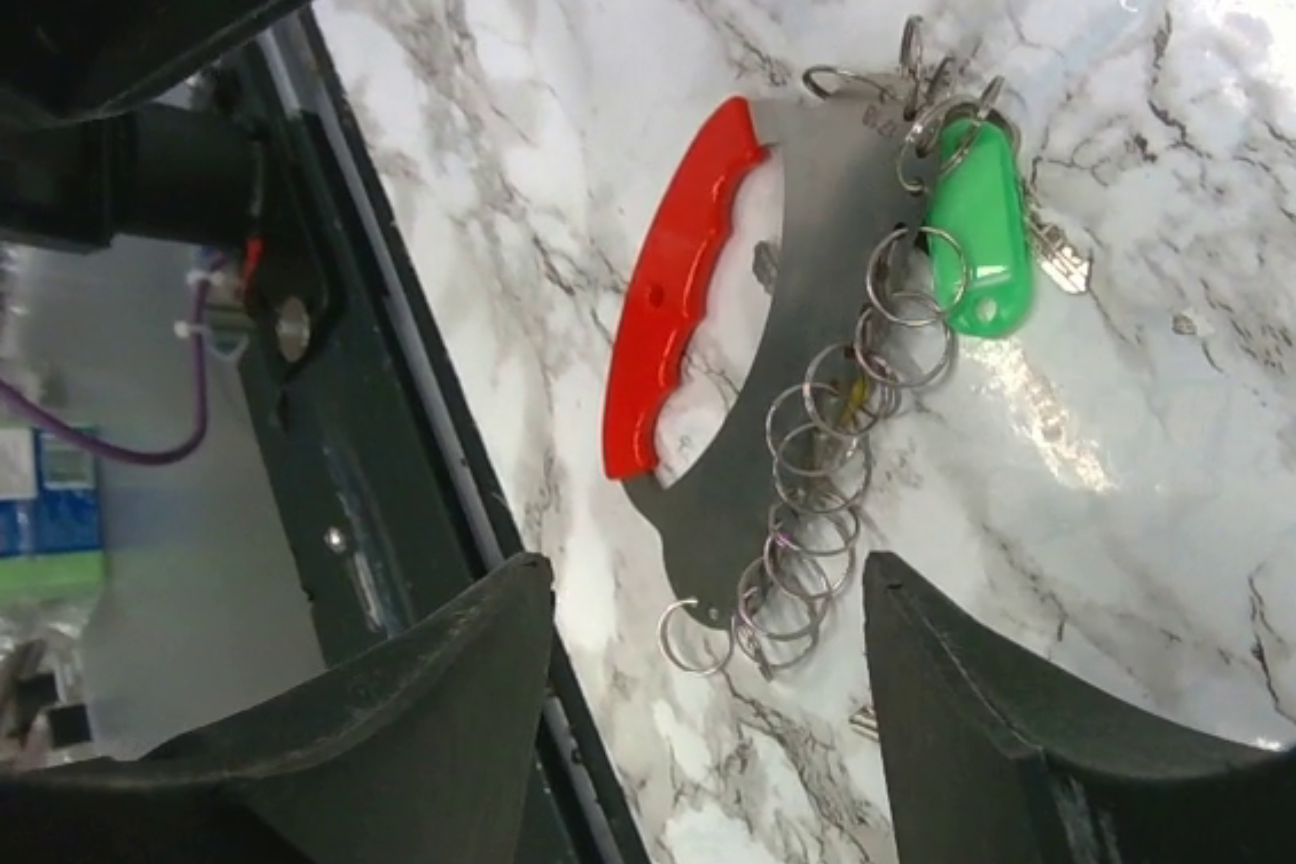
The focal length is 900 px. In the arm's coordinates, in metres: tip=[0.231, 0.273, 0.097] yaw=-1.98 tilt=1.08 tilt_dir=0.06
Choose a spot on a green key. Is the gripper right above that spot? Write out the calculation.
Green key: at (976, 207)
Spot straight below the gripper: (944, 543)
Error right in the image ≈ 0.014 m
Error up in the image ≈ 0.075 m
Image right, in the arm's axes = (cos(yaw), sin(yaw)) = (cos(-1.98), sin(-1.98)) = (-0.398, -0.917)
Image up, in the arm's axes = (-sin(yaw), cos(yaw)) = (0.917, -0.398)
Move = error right · image right + error up · image up = 0.014 · (-0.398, -0.917) + 0.075 · (0.917, -0.398) = (0.063, -0.043) m
Goal = tip + move = (0.231, 0.273) + (0.063, -0.043) = (0.294, 0.230) m
Distance to move = √(0.063² + (-0.043)²) = 0.076 m
Lined up (within 0.02 m)? 0.076 ≥ 0.02, so no
